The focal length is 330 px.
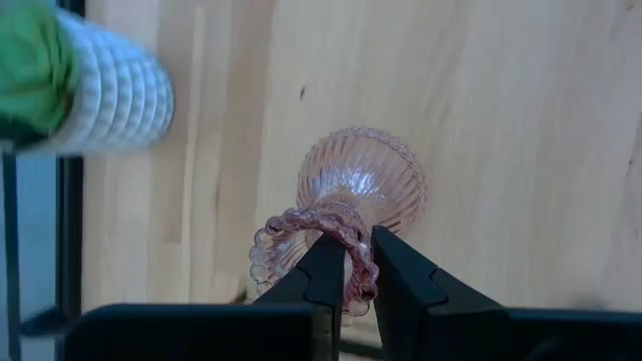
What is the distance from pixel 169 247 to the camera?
0.41 m

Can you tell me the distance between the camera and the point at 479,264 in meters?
0.34

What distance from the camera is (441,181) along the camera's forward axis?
34.1 centimetres

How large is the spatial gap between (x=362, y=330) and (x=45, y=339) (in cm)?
40.5

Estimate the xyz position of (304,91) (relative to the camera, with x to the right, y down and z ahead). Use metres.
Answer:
(-0.022, -0.101, 0.356)

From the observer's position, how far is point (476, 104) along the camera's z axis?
0.33 m

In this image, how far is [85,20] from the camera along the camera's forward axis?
39.0 cm

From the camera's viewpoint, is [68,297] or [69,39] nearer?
[69,39]

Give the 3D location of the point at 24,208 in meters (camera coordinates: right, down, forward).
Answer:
(-0.391, 0.032, 0.419)

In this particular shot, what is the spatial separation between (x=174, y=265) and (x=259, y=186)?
154 millimetres

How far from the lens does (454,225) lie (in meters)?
0.34

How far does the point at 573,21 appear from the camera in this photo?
306mm

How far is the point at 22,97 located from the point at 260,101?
0.20 m

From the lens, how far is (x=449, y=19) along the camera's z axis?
12.74 inches

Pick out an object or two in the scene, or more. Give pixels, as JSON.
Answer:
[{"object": "dusty-pink ribbed vase-like holder", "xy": [357, 181]}]

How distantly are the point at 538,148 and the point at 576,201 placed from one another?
0.212ft

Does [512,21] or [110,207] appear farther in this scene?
[110,207]

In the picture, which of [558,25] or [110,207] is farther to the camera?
[110,207]
